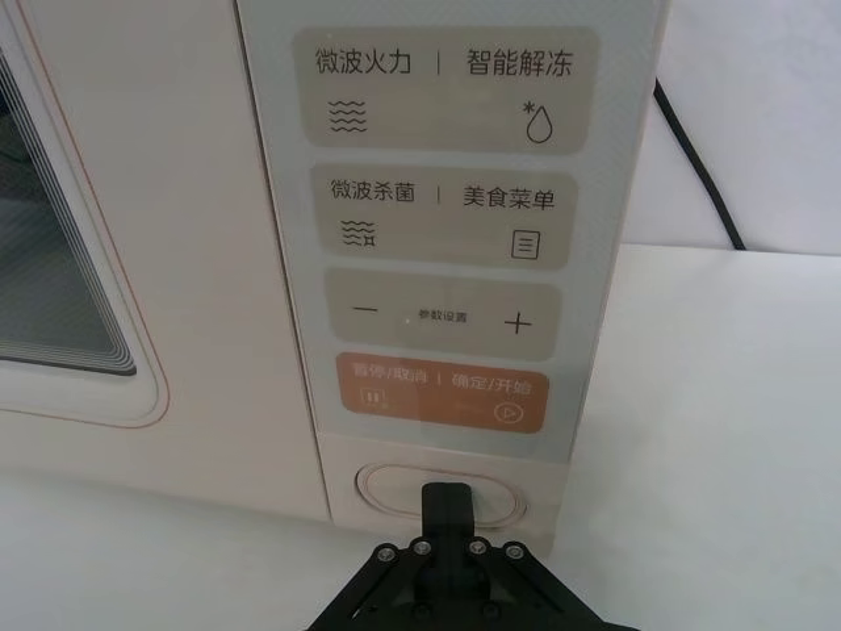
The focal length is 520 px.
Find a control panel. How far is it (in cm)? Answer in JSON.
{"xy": [442, 235], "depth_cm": 11.9}
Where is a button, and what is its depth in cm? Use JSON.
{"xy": [394, 489], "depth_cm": 17.4}
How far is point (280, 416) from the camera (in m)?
0.164
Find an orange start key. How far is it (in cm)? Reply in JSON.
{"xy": [442, 391], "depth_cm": 14.5}
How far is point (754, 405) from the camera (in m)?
0.266
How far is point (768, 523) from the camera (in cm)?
21.0
